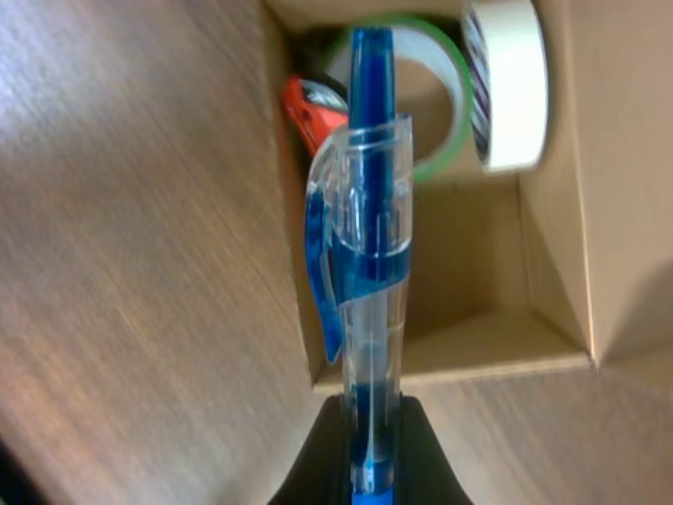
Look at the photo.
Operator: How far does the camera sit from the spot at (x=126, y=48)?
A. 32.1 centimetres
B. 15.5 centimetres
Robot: A
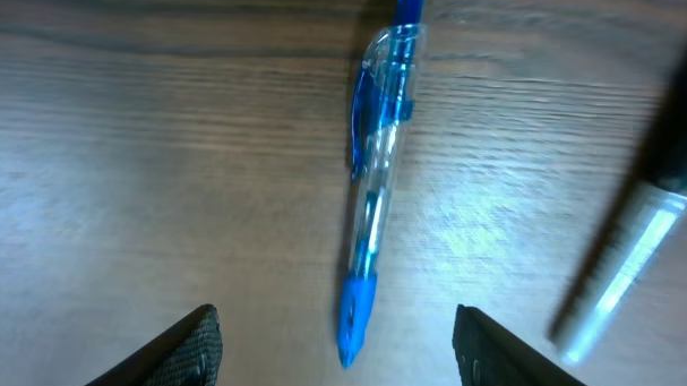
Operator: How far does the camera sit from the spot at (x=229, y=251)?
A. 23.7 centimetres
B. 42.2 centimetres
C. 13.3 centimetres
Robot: C
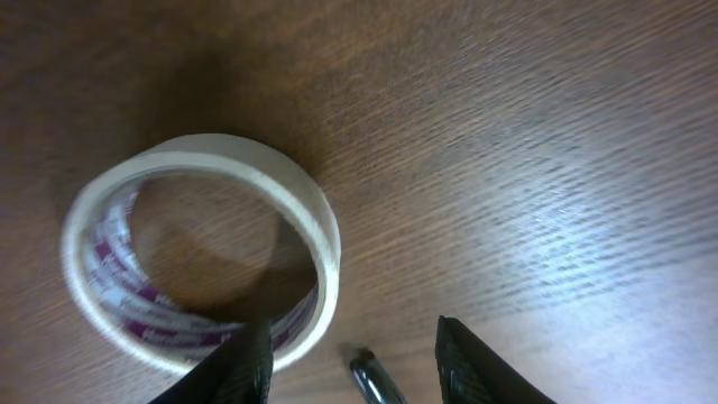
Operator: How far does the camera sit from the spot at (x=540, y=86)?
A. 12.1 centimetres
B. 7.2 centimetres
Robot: A
